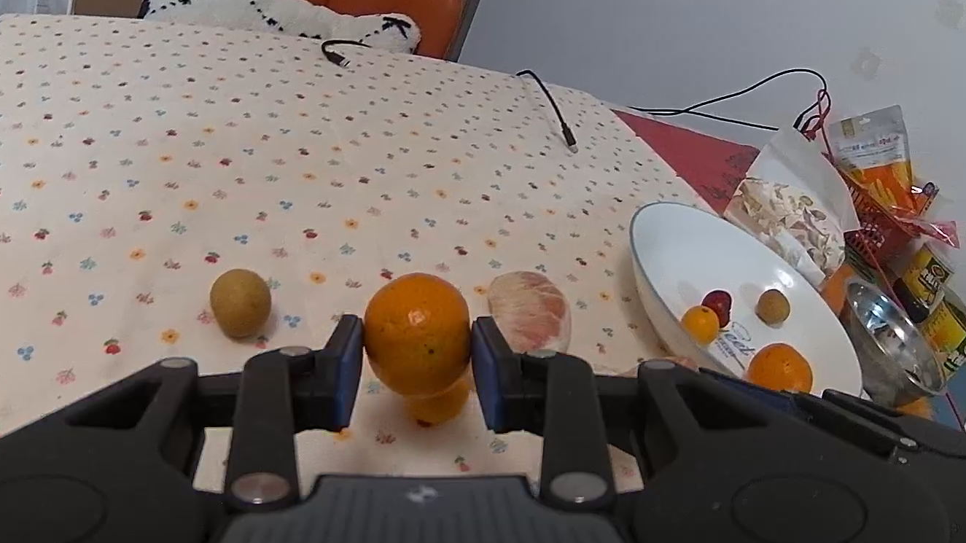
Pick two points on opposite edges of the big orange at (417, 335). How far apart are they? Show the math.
Physical size ≈ 3.6 cm
Edges: (417, 273), (417, 397)
Apparent size = 397 - 273 = 124 px
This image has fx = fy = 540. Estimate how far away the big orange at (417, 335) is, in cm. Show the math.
Distance from the camera = focal length × physical size / apparent size = 540 × 3.6 / 124 = 15.7 cm
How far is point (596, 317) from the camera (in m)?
0.304
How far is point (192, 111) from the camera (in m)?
0.353
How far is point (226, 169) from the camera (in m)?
0.311
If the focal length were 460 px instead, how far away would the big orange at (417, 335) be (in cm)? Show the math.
Distance from the camera = focal length × physical size / apparent size = 460 × 3.6 / 124 = 13.4 cm
